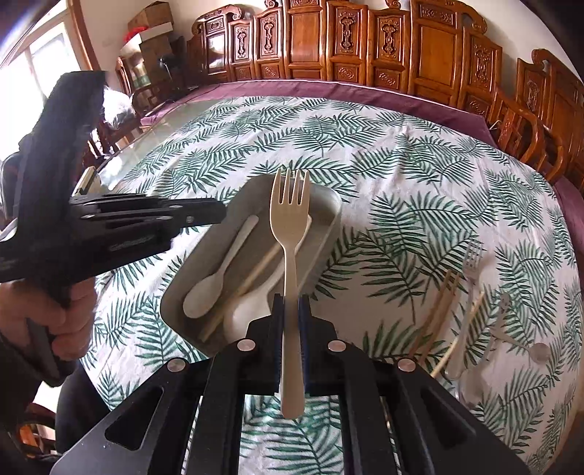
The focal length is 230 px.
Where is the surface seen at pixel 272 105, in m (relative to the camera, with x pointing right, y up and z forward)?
(-0.051, 0.395, 0.538)

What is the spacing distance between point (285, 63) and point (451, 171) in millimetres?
1201

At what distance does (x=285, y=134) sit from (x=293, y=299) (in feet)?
1.32

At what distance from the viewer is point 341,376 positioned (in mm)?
68

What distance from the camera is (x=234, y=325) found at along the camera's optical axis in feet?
0.69

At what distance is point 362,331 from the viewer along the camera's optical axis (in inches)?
8.03

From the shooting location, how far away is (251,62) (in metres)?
1.07

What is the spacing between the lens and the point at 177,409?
50 millimetres

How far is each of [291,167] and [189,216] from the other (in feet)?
0.83

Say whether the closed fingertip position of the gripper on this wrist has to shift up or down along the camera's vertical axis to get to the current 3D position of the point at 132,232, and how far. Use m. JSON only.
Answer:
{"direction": "up", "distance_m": 0.043}

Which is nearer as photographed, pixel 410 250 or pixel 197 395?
pixel 197 395

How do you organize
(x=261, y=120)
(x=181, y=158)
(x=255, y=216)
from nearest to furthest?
(x=255, y=216), (x=181, y=158), (x=261, y=120)

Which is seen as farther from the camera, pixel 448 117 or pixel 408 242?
pixel 448 117

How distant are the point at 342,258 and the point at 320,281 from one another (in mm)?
38

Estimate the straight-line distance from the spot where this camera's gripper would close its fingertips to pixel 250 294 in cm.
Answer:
11.2

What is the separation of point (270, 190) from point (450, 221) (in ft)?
0.84

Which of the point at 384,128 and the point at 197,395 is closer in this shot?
the point at 197,395

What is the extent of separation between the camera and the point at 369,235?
0.867 feet

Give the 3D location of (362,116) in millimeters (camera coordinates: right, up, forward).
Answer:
(169, 307, 445)

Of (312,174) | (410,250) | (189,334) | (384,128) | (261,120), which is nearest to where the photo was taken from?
(189,334)

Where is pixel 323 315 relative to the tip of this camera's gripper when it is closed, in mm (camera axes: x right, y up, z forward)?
(32, -33, 91)

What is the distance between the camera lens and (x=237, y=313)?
21.5cm

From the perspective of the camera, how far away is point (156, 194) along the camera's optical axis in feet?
1.23

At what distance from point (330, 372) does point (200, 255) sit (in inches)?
7.79

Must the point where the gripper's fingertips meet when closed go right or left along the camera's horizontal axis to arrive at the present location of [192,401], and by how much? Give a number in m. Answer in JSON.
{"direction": "left", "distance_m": 0.036}

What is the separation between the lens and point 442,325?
19.0cm

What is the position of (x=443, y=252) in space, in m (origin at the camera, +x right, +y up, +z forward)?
(0.192, -0.007, 0.237)
